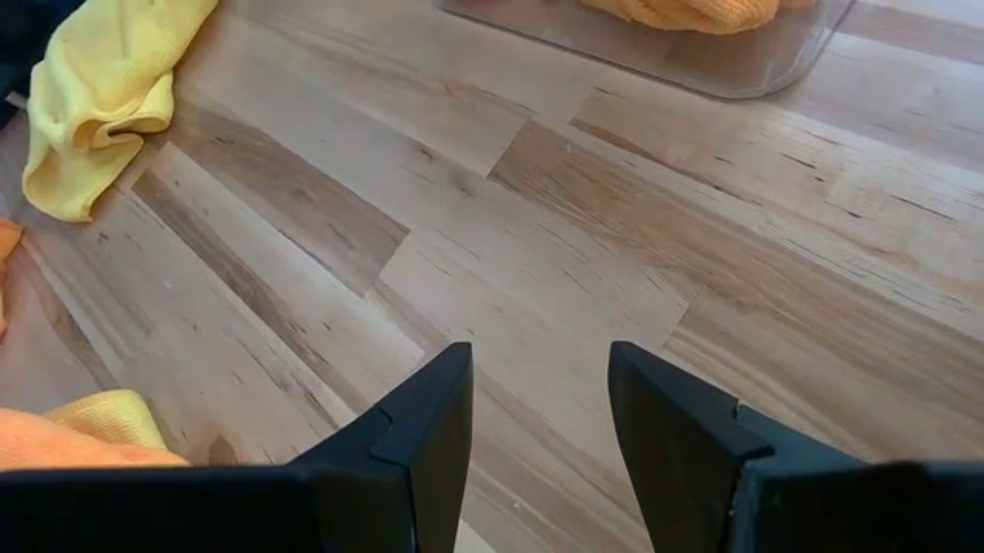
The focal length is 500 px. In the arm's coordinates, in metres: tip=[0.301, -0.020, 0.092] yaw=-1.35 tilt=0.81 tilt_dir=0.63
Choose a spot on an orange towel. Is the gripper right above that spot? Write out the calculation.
Orange towel: pixel (86, 437)
Where the gripper would land: (626, 411)
Error right in the picture ≈ -0.252 m
Error up in the picture ≈ -0.010 m
Picture right, in the arm's axes = (cos(yaw), sin(yaw)) = (cos(-1.35), sin(-1.35)) = (0.219, -0.976)
Picture up, in the arm's axes = (-sin(yaw), cos(yaw)) = (0.976, 0.219)
Move = error right × picture right + error up × picture up = -0.252 × (0.219, -0.976) + (-0.010) × (0.976, 0.219) = (-0.065, 0.244) m
Goal = tip + move = (0.301, -0.020) + (-0.065, 0.244) = (0.236, 0.224) m
Distance to move = √((-0.065)² + 0.244²) = 0.253 m
Lined up (within 0.02 m)? 0.253 ≥ 0.02, so no
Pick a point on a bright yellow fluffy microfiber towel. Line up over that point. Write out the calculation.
Bright yellow fluffy microfiber towel: pixel (100, 100)
Where the gripper would land: (626, 411)
Error right in the picture ≈ -0.349 m
Error up in the picture ≈ 0.225 m
Picture right, in the arm's axes = (cos(yaw), sin(yaw)) = (cos(-1.35), sin(-1.35)) = (0.219, -0.976)
Picture up, in the arm's axes = (-sin(yaw), cos(yaw)) = (0.976, 0.219)
Move = error right × picture right + error up × picture up = -0.349 × (0.219, -0.976) + 0.225 × (0.976, 0.219) = (0.143, 0.390) m
Goal = tip + move = (0.301, -0.020) + (0.143, 0.390) = (0.444, 0.370) m
Distance to move = √(0.143² + 0.390²) = 0.415 m
Lined up before moving (within 0.02 m)? 0.415 ≥ 0.02, so no
